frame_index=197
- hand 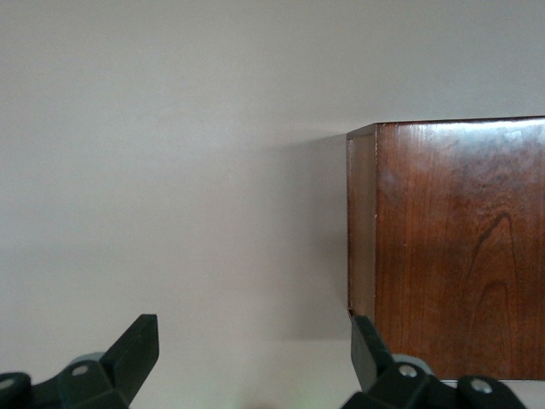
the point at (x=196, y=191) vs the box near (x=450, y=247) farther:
the point at (x=196, y=191)
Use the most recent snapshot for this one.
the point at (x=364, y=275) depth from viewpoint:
485 mm
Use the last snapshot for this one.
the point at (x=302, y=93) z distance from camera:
594 mm
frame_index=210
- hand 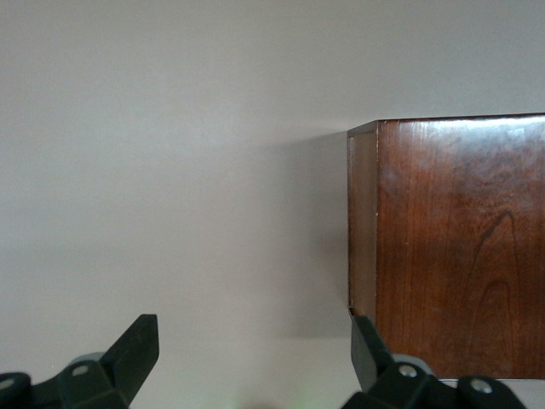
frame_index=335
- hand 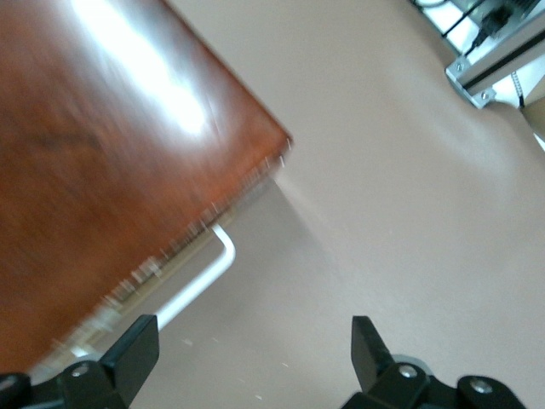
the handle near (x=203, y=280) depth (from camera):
447 mm
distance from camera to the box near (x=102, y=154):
244 mm
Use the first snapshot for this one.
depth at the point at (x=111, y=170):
632 mm
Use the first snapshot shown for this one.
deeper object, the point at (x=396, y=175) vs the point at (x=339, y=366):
the point at (x=339, y=366)
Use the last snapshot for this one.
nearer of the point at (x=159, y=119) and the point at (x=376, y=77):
the point at (x=159, y=119)
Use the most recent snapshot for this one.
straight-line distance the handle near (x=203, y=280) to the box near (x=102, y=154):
247 mm
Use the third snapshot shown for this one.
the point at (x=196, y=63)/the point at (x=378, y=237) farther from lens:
the point at (x=378, y=237)
